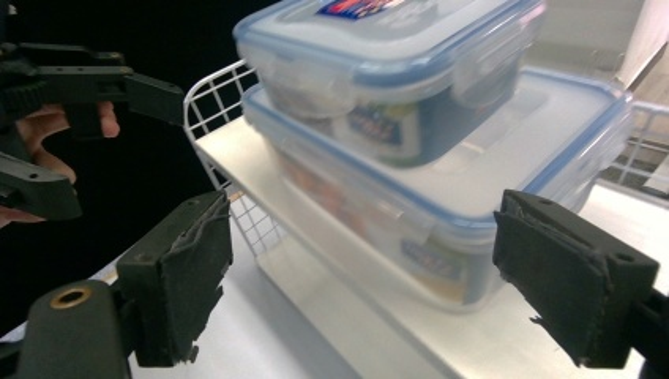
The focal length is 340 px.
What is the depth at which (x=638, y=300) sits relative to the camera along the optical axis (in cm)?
6.3

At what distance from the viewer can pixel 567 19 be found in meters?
1.36

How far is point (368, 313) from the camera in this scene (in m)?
0.37

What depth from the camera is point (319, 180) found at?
0.20 metres

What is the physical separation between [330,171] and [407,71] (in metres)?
0.07

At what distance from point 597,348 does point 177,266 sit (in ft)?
0.28

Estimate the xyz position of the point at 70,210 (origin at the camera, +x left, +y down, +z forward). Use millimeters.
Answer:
(116, 10, 149)

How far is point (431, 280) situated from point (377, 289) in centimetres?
3.2

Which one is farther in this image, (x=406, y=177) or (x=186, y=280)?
(x=406, y=177)

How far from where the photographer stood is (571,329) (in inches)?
2.80

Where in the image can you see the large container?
(489, 182)

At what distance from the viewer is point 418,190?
139 mm

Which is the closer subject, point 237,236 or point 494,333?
point 494,333

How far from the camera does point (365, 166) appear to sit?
155mm

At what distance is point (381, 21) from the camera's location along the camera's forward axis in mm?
141

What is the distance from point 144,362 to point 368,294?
12.7cm

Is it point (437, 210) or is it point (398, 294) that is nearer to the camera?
point (437, 210)

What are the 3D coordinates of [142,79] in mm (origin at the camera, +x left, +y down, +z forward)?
(123, -71, 220)
